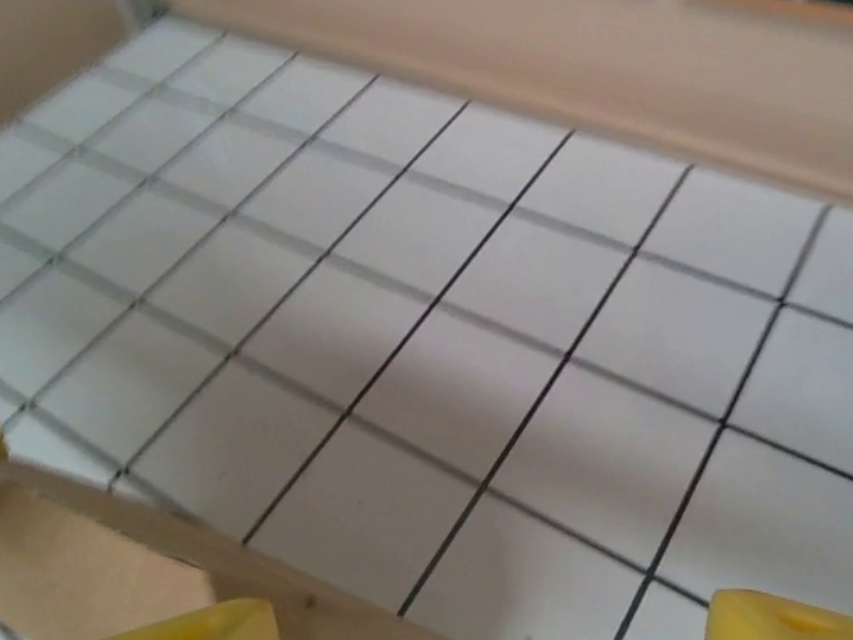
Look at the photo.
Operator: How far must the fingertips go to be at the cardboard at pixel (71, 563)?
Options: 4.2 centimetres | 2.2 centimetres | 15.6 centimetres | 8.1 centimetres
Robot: 15.6 centimetres
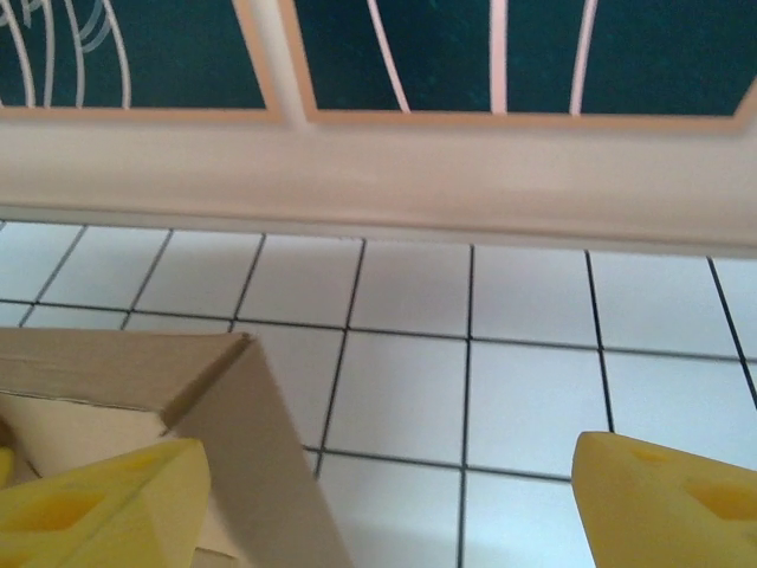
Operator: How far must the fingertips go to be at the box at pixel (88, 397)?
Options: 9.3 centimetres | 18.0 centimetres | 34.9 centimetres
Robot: 9.3 centimetres
